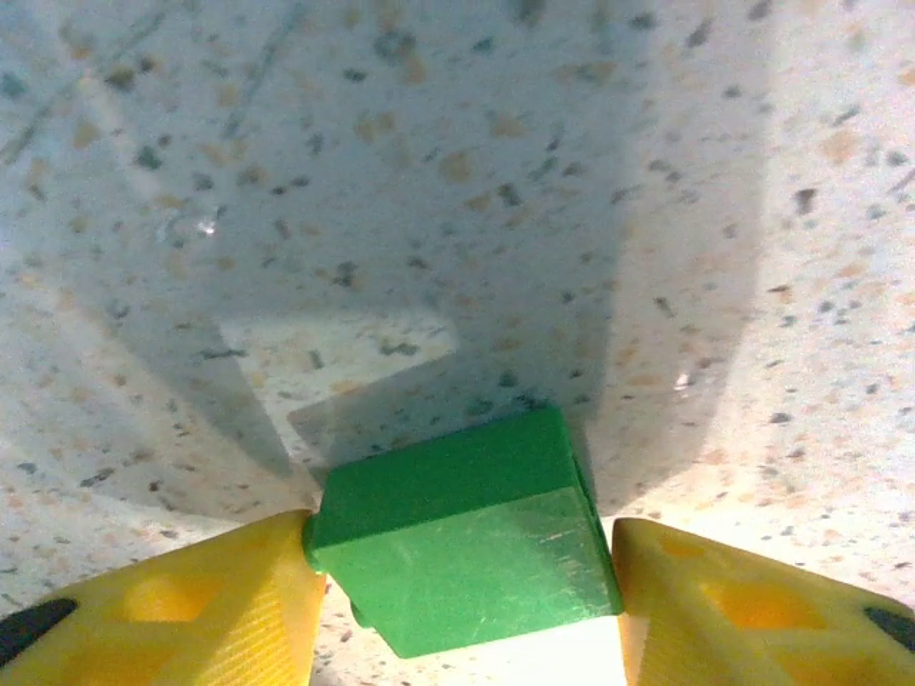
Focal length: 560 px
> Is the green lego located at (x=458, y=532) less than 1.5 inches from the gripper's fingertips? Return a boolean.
true
